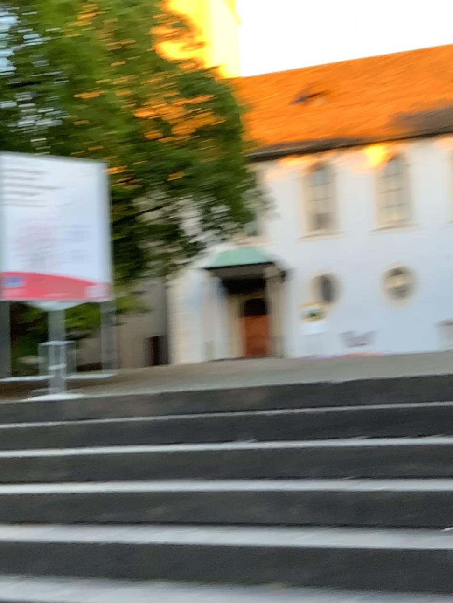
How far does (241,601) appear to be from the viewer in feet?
8.35

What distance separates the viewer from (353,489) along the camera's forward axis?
9.94 feet

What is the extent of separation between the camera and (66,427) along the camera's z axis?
4407mm

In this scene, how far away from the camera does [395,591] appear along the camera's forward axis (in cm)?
246

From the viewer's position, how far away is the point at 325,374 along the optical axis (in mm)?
4261

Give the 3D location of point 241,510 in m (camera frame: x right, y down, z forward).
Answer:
(0.07, 0.90, 3.20)

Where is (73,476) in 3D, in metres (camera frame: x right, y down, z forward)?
(-0.78, 0.90, 3.83)

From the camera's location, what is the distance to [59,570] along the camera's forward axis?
299 centimetres

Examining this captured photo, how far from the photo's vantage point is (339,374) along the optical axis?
4.19m

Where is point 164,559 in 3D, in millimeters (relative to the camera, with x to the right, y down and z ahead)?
(-241, 1014, 2905)

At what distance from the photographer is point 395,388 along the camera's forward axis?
3.84 meters

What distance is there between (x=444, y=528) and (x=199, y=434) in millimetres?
1444

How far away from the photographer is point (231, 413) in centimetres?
394
